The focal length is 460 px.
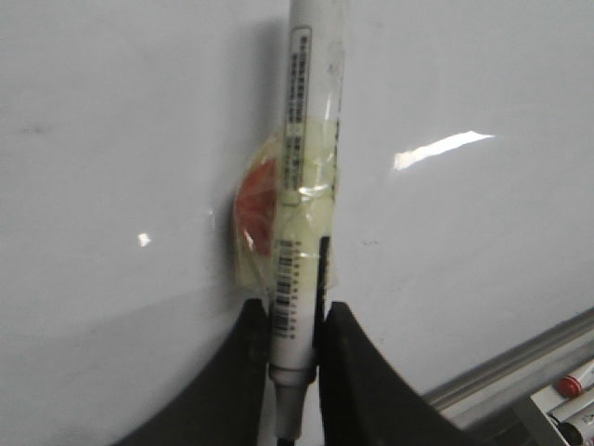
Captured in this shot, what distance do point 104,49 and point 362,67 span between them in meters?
0.079

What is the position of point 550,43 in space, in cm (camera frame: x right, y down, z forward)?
(10.3, -6.6, 18.9)

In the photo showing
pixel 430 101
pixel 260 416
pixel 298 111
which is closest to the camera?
pixel 260 416

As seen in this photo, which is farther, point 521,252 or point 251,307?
point 521,252

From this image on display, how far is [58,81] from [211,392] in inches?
3.49

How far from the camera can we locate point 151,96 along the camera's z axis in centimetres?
12.6

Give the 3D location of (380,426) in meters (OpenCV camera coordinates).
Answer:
(0.012, 0.031, 0.065)

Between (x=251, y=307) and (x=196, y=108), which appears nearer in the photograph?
(x=251, y=307)

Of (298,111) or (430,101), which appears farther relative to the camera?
(430,101)

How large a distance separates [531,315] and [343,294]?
0.289ft

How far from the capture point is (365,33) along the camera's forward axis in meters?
0.154

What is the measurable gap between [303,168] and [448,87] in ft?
0.305

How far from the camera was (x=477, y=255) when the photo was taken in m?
0.175

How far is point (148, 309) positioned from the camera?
0.127 meters

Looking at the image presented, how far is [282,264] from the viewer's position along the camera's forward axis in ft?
0.331

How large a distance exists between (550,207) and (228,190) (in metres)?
0.136

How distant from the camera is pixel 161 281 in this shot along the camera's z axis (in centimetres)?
12.8

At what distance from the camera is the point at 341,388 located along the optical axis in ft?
0.271

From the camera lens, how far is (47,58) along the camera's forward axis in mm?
116

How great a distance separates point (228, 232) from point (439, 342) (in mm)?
90

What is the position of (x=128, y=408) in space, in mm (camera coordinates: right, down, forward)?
(-46, 55, 125)

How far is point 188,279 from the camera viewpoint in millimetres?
131

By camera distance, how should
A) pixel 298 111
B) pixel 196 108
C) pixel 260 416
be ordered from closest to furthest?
pixel 260 416, pixel 298 111, pixel 196 108
